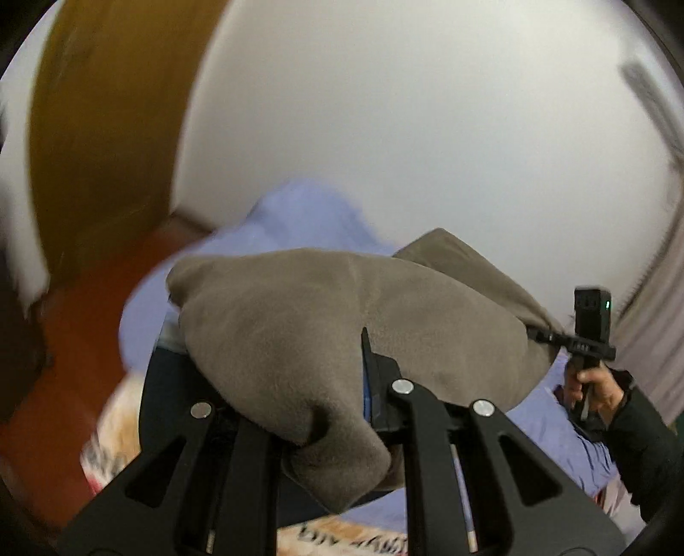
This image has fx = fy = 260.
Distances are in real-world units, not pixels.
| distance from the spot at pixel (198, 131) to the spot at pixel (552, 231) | 1.91 m |
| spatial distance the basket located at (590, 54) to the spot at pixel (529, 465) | Can't see any basket |
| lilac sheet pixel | (299, 214) |
